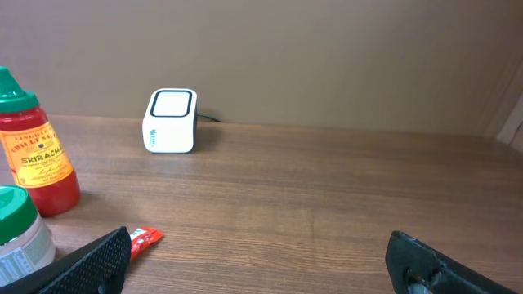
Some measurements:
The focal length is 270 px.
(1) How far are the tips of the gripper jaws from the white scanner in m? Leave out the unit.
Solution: 0.422
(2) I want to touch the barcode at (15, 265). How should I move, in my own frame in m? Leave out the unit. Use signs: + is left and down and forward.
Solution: [+0.220, +0.125, +0.097]
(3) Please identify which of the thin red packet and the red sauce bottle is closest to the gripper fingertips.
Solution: thin red packet
